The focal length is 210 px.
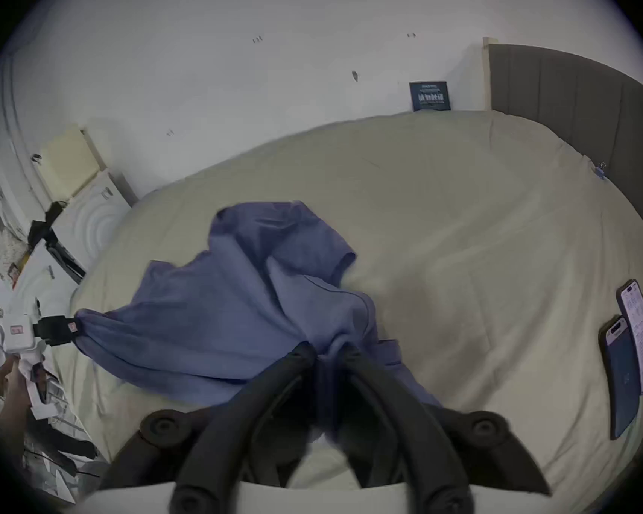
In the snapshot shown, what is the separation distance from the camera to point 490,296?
6.88 inches

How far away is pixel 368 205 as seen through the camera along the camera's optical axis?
32.3 centimetres

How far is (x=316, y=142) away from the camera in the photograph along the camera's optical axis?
63.1 cm

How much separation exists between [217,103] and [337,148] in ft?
2.322

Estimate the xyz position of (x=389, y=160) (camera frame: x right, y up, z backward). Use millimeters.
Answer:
(144, 205, -409)

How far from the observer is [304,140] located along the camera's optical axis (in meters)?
0.692

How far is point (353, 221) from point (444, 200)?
0.144 metres

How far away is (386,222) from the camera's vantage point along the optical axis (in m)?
0.287

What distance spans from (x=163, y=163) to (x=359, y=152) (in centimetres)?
119.8

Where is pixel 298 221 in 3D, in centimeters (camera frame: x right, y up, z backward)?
(-3.4, 5.3, -31.1)

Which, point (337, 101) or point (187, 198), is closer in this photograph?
point (187, 198)

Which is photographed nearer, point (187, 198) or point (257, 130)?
point (187, 198)

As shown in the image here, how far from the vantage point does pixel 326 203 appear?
1.171 ft

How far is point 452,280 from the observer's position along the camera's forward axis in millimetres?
202

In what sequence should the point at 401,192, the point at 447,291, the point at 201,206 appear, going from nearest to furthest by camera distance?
1. the point at 447,291
2. the point at 401,192
3. the point at 201,206

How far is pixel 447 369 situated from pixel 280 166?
579 millimetres

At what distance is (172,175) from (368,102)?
1.156 meters

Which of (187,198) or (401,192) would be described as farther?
(187,198)

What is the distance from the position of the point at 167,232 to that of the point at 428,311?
63.7 cm

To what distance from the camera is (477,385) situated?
13.1 cm

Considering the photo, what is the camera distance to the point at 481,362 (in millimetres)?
142

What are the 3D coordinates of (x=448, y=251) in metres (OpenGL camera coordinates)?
(0.151, 0.006, -0.226)

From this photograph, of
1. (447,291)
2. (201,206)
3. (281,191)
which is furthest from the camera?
(201,206)
